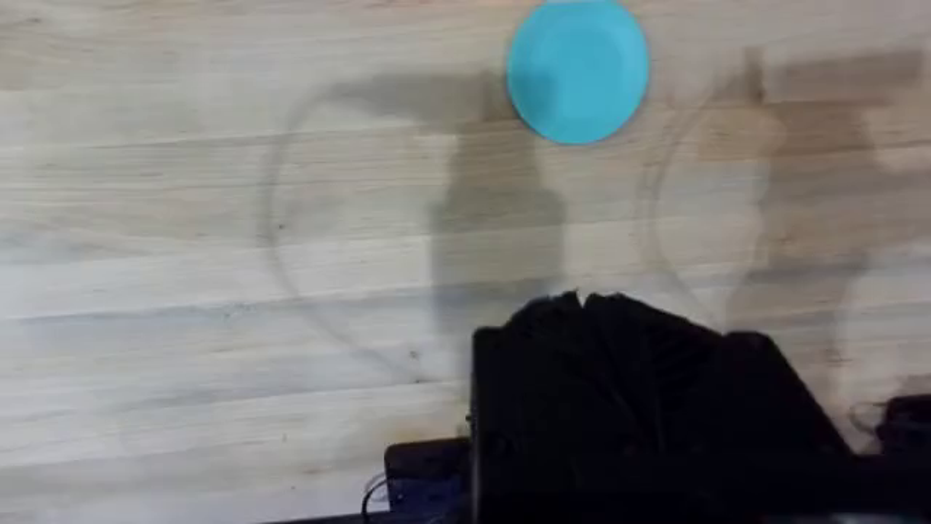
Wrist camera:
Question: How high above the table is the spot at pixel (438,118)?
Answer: It's 0.0 cm up.

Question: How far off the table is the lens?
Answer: The camera is at 45.5 cm.

